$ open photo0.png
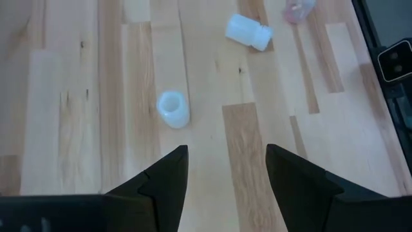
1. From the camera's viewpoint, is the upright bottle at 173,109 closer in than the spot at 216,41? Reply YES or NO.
YES
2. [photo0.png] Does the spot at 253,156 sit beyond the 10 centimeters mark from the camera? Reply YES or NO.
YES
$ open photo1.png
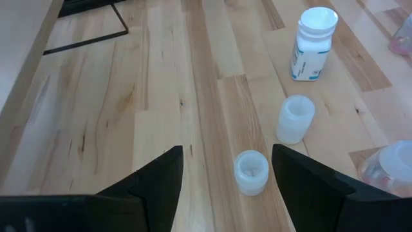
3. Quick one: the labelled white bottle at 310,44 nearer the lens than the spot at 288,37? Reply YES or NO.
YES
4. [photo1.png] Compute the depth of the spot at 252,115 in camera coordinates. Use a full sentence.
The spot at 252,115 sits 28.0 centimeters from the camera.
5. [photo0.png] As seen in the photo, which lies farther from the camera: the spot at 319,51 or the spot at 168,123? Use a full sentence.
Of the spot at 319,51 and the spot at 168,123, the one sitting further away is the spot at 319,51.
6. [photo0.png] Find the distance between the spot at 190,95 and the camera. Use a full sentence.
Along the camera's viewing axis, the spot at 190,95 is 29.0 centimeters out.
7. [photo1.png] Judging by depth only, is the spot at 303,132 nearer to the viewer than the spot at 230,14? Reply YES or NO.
YES
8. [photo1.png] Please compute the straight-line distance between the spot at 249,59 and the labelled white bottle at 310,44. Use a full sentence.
The labelled white bottle at 310,44 lies at a distance from the spot at 249,59 of about 10.4 centimeters.
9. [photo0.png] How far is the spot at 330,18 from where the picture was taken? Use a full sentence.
In camera coordinates, the spot at 330,18 has a depth of 32.5 centimeters.
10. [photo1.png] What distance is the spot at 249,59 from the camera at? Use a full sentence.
The range from the camera to the spot at 249,59 is 33.0 centimeters.
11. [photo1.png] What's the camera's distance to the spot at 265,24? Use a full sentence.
The spot at 265,24 sits 36.2 centimeters from the camera.
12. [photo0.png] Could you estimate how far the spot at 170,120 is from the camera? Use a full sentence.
The range from the camera to the spot at 170,120 is 23.9 centimeters.
